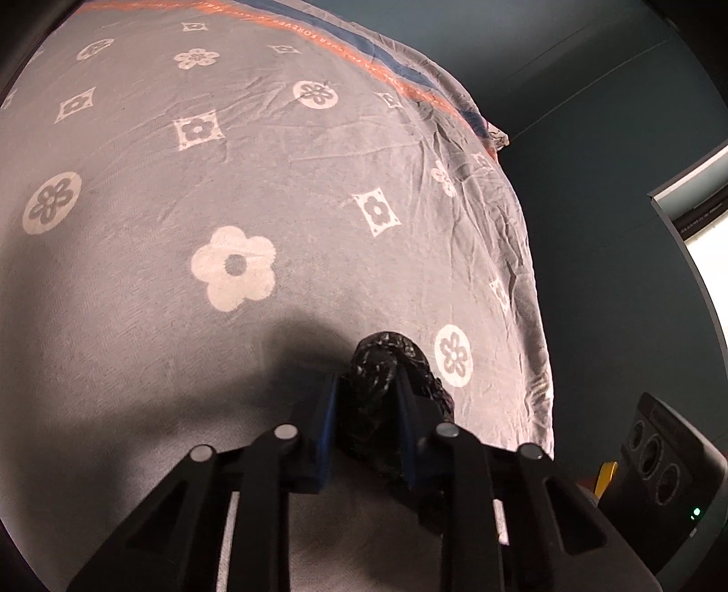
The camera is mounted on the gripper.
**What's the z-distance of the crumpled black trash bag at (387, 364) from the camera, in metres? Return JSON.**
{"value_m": 0.109}

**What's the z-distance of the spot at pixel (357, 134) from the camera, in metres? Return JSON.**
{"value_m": 0.214}

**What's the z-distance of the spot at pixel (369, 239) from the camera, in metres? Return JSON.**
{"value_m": 0.189}

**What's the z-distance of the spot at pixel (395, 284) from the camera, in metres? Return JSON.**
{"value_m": 0.190}

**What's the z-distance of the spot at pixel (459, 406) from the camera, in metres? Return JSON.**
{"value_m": 0.185}

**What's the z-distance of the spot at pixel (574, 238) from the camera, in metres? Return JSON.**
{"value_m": 0.681}

